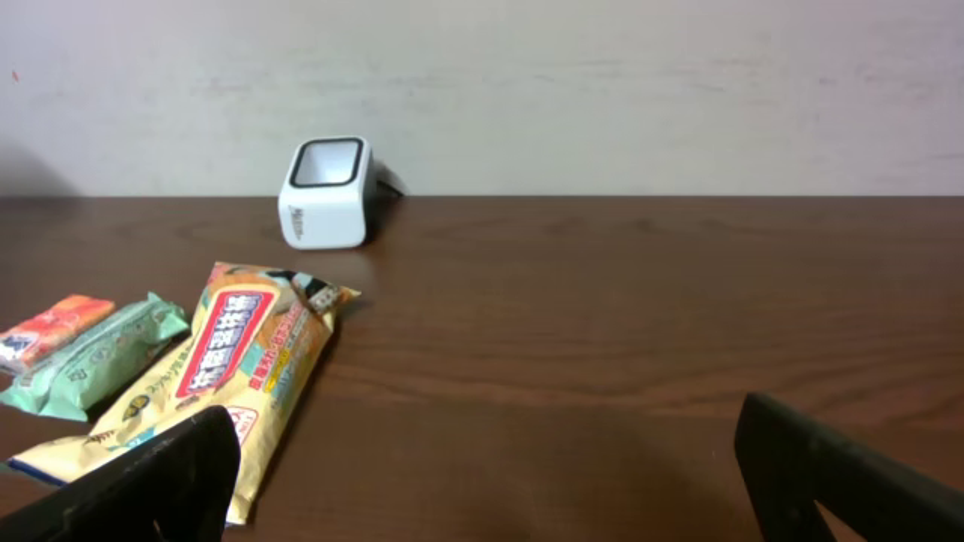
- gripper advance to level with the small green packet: 19.0 centimeters.
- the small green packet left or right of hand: Left.
